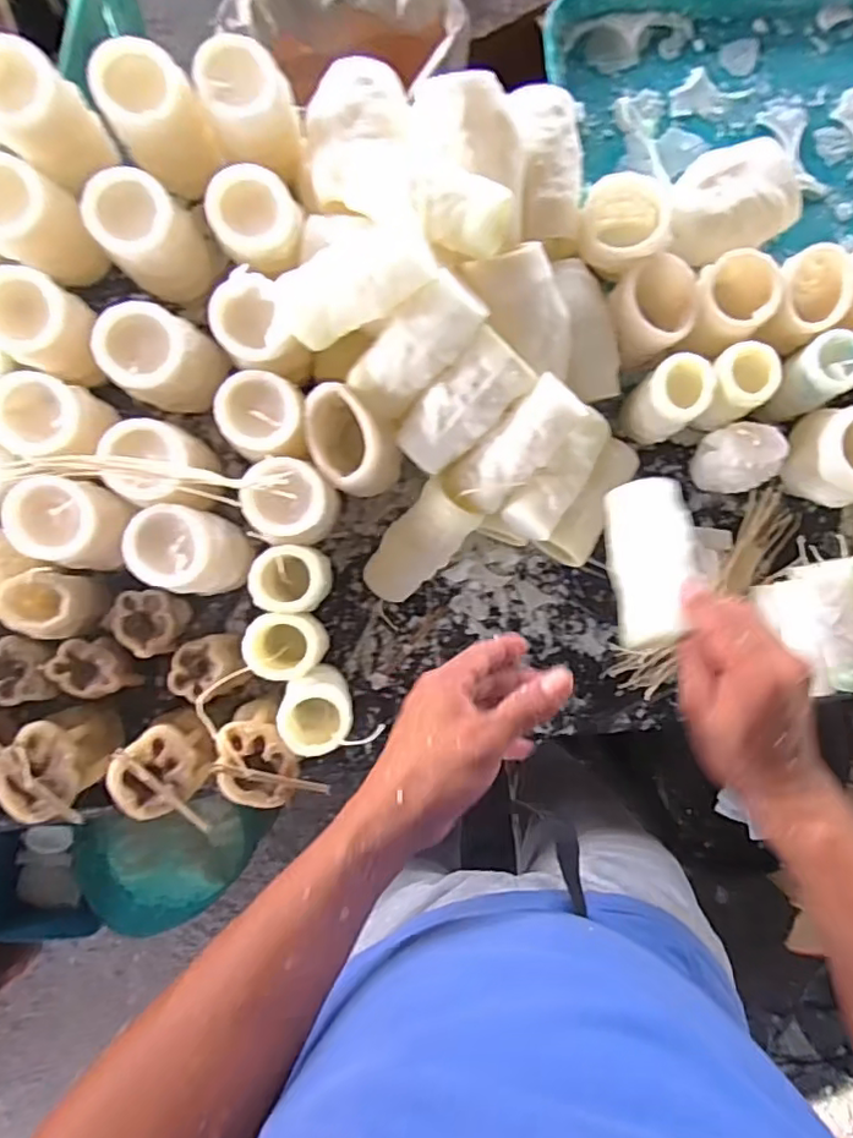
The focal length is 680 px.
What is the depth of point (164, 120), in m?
0.478
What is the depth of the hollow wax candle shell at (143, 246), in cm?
52.0
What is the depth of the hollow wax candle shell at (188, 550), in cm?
51.8
